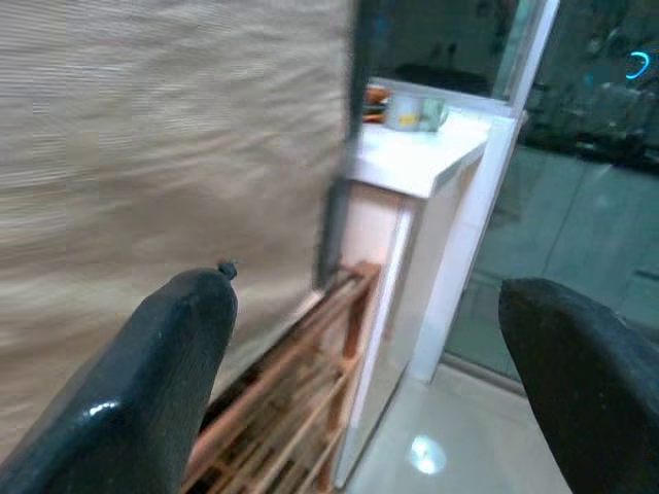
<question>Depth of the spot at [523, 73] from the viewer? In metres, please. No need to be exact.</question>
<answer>About 0.99 metres.</answer>
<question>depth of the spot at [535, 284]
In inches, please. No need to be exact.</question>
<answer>About 4 inches.</answer>
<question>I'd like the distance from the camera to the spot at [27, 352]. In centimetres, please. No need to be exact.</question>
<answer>About 19 centimetres.</answer>
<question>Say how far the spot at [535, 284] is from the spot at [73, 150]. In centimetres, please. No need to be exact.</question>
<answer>About 19 centimetres.</answer>
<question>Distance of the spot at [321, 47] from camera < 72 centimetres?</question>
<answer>Yes.</answer>
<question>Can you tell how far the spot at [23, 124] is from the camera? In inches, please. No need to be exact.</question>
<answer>About 6 inches.</answer>
